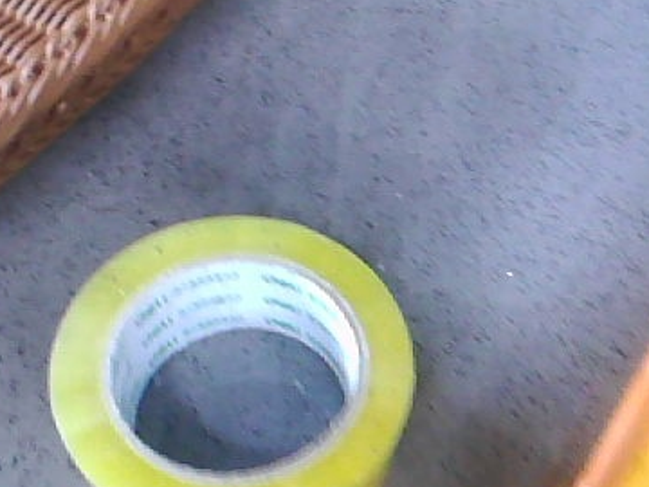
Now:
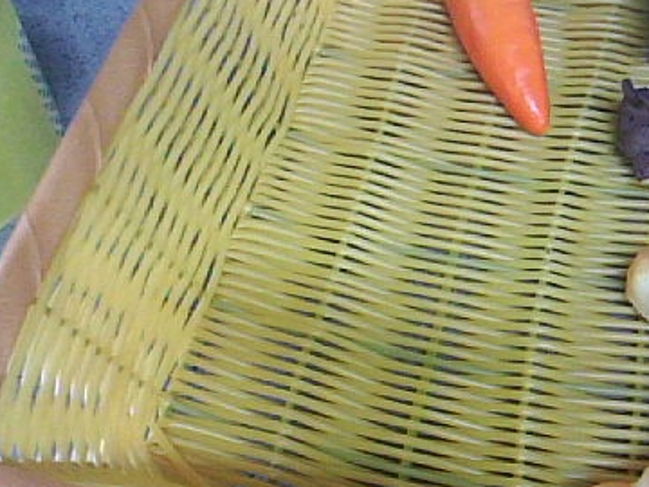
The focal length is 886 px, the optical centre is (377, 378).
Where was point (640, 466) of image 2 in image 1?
out of view
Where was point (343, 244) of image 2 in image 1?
out of view
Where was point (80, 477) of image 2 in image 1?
out of view
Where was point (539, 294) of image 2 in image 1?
out of view
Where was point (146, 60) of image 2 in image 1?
out of view
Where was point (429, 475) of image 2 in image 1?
out of view
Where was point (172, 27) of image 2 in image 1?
out of view
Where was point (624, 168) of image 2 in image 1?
out of view
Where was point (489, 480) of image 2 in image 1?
out of view
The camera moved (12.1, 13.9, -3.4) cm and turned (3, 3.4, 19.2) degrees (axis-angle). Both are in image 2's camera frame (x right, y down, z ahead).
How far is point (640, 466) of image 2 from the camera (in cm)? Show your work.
Same point in image 1: out of view, so can't triangulate
Depth by eye ≈ 27.1 cm
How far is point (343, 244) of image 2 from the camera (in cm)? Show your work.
Same point in image 1: out of view, so can't triangulate
Depth by eye ≈ 31.1 cm
